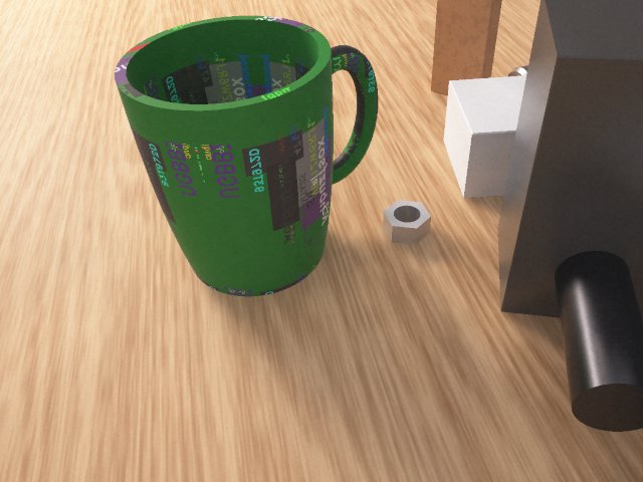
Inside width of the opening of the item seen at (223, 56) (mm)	70
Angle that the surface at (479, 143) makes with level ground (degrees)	90
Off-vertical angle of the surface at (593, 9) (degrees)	90
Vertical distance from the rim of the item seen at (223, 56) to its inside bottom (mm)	89
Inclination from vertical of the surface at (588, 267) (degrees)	68
